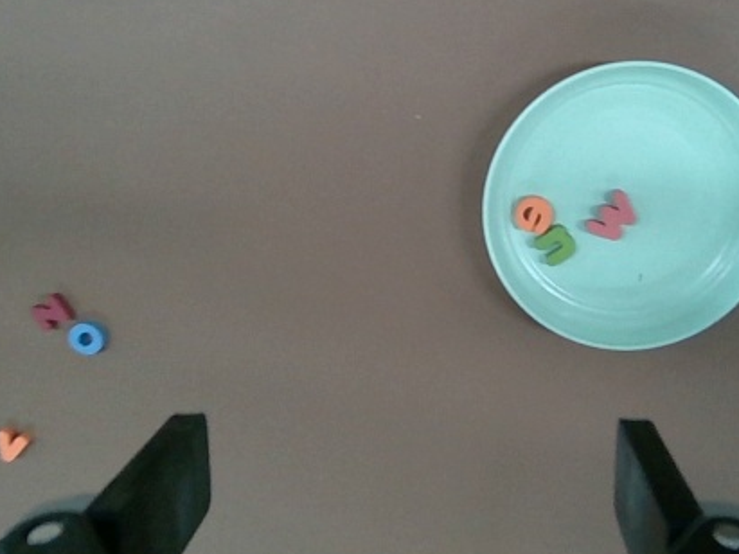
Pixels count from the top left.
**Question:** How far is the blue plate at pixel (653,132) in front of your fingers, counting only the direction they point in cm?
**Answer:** 31.6 centimeters

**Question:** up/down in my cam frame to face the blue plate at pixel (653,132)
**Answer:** up

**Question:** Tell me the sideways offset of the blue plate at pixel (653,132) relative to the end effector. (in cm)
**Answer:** 14.2 centimeters to the right

